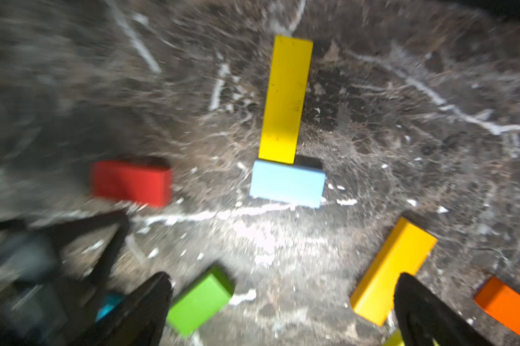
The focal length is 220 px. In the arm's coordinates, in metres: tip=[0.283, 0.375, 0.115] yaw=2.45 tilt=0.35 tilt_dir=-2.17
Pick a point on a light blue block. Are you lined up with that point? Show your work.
Light blue block: pixel (291, 184)
Spot straight below the gripper: (286, 205)
Error right in the image: about 0.004 m
Error up in the image: about 0.017 m
Image right, in the arm's axes = (cos(yaw), sin(yaw)) = (cos(2.45), sin(2.45)) = (-0.770, 0.638)
Image up, in the arm's axes = (-sin(yaw), cos(yaw)) = (-0.638, -0.770)
Move = error right * image right + error up * image up = 0.004 * (-0.770, 0.638) + 0.017 * (-0.638, -0.770) = (-0.014, -0.011) m
Target = tip + move = (0.283, 0.375) + (-0.014, -0.011) = (0.269, 0.364) m
Distance to move = sqrt((-0.014)^2 + (-0.011)^2) = 0.018 m
Lined up (within 0.02 m)? 0.018 < 0.02, so yes
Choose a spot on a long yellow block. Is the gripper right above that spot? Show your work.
Long yellow block: pixel (291, 50)
Spot straight below the gripper: (286, 205)
Error right in the image: about 0.004 m
Error up in the image: about 0.116 m
Image right, in the arm's axes = (cos(yaw), sin(yaw)) = (cos(2.45), sin(2.45)) = (-0.770, 0.638)
Image up, in the arm's axes = (-sin(yaw), cos(yaw)) = (-0.638, -0.770)
Move = error right * image right + error up * image up = 0.004 * (-0.770, 0.638) + 0.116 * (-0.638, -0.770) = (-0.077, -0.087) m
Target = tip + move = (0.283, 0.375) + (-0.077, -0.087) = (0.206, 0.288) m
Distance to move = sqrt((-0.077)^2 + (-0.087)^2) = 0.116 m
Lined up (within 0.02 m)? 0.116 >= 0.02, so no
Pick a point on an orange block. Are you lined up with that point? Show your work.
Orange block: pixel (506, 306)
Spot straight below the gripper: (286, 205)
Error right in the image: about 0.199 m
Error up in the image: about -0.088 m
Image right, in the arm's axes = (cos(yaw), sin(yaw)) = (cos(2.45), sin(2.45)) = (-0.770, 0.638)
Image up, in the arm's axes = (-sin(yaw), cos(yaw)) = (-0.638, -0.770)
Move = error right * image right + error up * image up = 0.199 * (-0.770, 0.638) + (-0.088) * (-0.638, -0.770) = (-0.097, 0.195) m
Target = tip + move = (0.283, 0.375) + (-0.097, 0.195) = (0.186, 0.570) m
Distance to move = sqrt((-0.097)^2 + 0.195^2) = 0.218 m
Lined up (within 0.02 m)? 0.218 >= 0.02, so no
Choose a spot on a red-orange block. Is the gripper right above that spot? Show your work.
Red-orange block: pixel (123, 180)
Spot straight below the gripper: (286, 205)
Error right in the image: about -0.139 m
Error up in the image: about 0.019 m
Image right, in the arm's axes = (cos(yaw), sin(yaw)) = (cos(2.45), sin(2.45)) = (-0.770, 0.638)
Image up, in the arm's axes = (-sin(yaw), cos(yaw)) = (-0.638, -0.770)
Move = error right * image right + error up * image up = -0.139 * (-0.770, 0.638) + 0.019 * (-0.638, -0.770) = (0.095, -0.103) m
Target = tip + move = (0.283, 0.375) + (0.095, -0.103) = (0.378, 0.272) m
Distance to move = sqrt(0.095^2 + (-0.103)^2) = 0.140 m
Lined up (within 0.02 m)? 0.140 >= 0.02, so no
